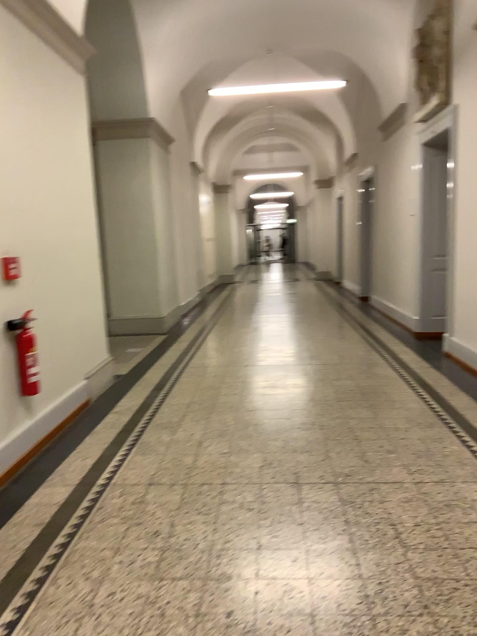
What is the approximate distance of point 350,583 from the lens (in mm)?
1970

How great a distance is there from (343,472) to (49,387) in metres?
2.06

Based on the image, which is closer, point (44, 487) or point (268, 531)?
point (268, 531)

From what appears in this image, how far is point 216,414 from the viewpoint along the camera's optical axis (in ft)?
12.8

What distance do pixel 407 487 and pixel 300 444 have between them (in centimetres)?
76

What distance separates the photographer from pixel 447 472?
2865 mm

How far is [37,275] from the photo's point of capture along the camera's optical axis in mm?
3531

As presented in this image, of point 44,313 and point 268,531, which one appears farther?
point 44,313

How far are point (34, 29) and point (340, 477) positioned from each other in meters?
3.57

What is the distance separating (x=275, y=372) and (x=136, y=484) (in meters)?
2.33

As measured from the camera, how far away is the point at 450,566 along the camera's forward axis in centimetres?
205

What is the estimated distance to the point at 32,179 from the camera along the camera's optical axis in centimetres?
352

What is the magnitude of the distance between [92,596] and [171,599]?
0.30 metres

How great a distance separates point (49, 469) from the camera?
3.06 meters

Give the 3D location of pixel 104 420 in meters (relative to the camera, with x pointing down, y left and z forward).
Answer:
(0.80, 0.98, 3.87)

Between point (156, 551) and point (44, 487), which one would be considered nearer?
point (156, 551)

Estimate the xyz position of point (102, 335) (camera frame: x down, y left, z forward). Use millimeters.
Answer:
(231, 1282, 4984)

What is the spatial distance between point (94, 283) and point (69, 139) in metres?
1.27

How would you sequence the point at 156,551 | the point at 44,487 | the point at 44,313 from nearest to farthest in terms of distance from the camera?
1. the point at 156,551
2. the point at 44,487
3. the point at 44,313

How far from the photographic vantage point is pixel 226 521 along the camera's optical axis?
244 centimetres

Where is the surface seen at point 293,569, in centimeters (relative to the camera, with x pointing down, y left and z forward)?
(101, -22, 207)

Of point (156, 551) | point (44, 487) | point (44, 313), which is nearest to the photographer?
point (156, 551)

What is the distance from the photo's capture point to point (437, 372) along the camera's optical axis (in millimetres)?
4836
